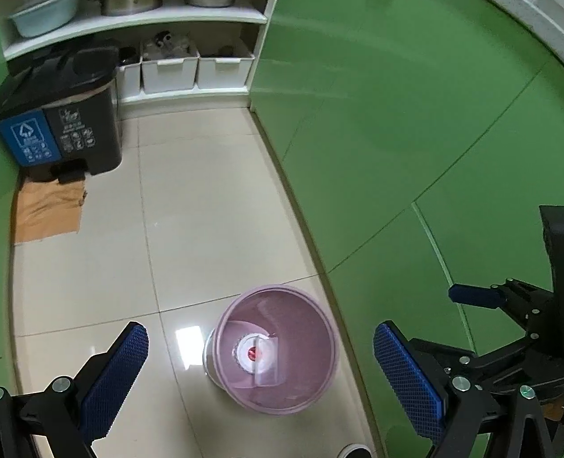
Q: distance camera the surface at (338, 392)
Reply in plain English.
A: 0.642m, roughly.
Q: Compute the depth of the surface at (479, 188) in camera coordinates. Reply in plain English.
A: Roughly 0.313m from the viewpoint.
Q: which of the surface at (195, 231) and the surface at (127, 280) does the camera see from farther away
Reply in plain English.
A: Probably the surface at (195, 231).
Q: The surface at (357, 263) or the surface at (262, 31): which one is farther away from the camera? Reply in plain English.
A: The surface at (262, 31) is more distant.
